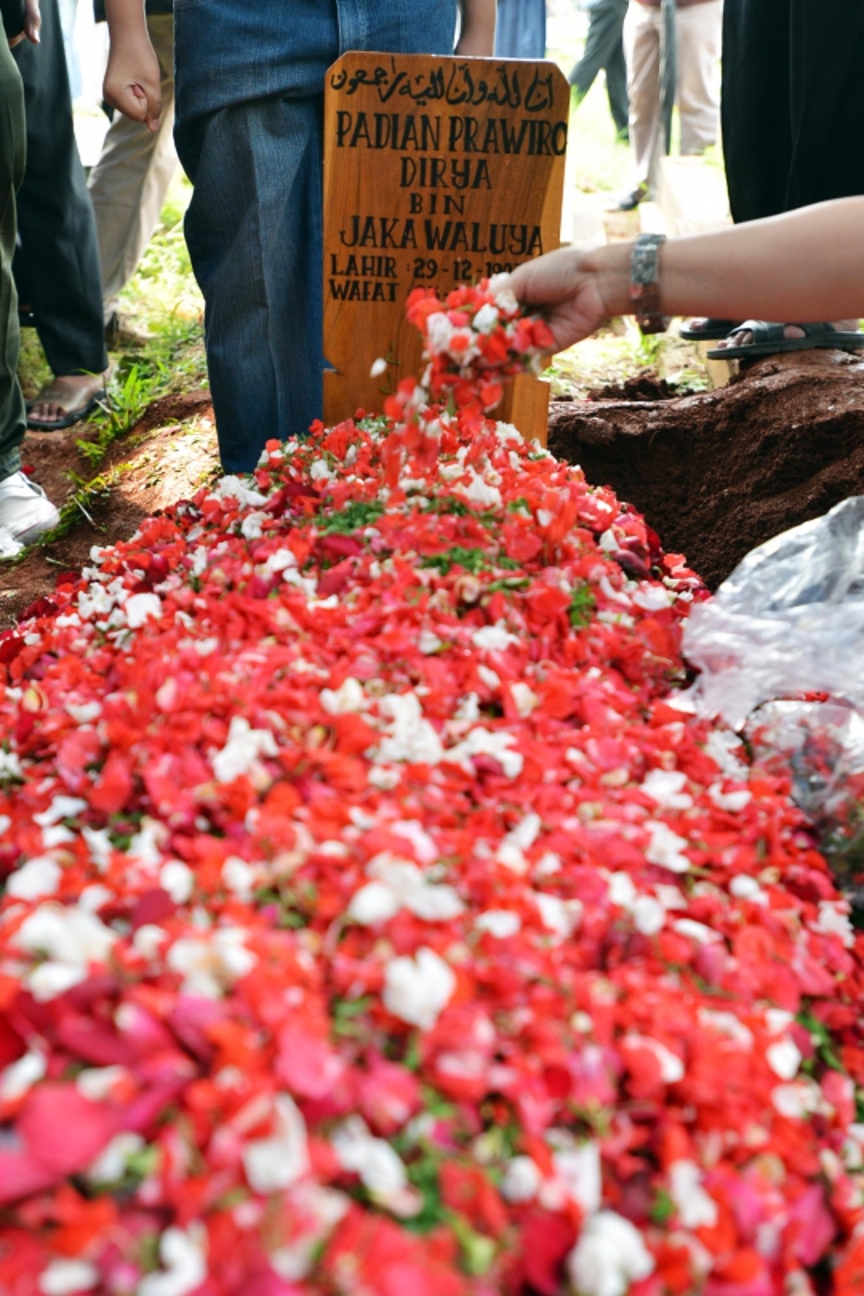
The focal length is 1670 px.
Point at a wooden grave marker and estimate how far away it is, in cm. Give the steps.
Location: (432, 204)
Edge pixels: (375, 412), (474, 60)
Size in the image = sqrt((474 - 375)^2 + (412 - 60)^2) = 366 px
True size: about 40.1 cm
Depth = focal length * true size / size in the image = 1670 * 40.1 / 366 = 183.0 cm
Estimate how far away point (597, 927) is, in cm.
118.6
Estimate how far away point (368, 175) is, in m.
1.823
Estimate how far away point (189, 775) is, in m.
1.251
